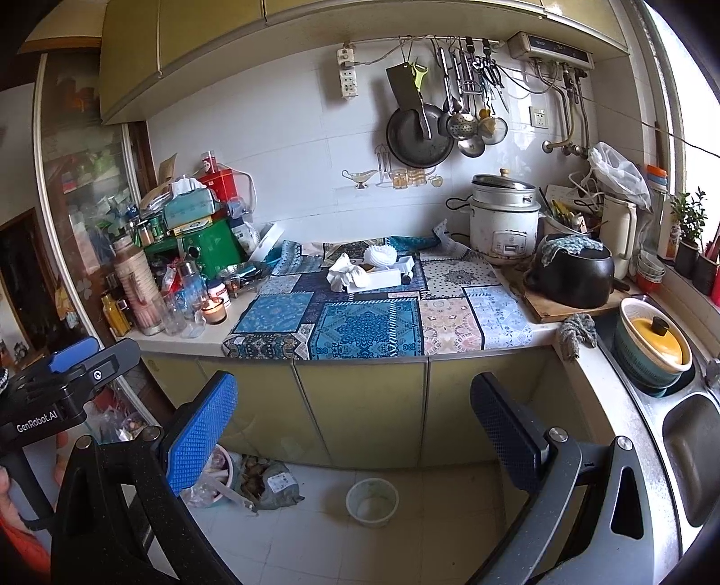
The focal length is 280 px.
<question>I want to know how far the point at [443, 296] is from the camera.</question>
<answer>Roughly 69.9 cm.</answer>
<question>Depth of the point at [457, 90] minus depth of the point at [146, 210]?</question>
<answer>Roughly -15.8 cm.</answer>
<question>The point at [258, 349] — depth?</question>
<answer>Roughly 63.6 cm.</answer>
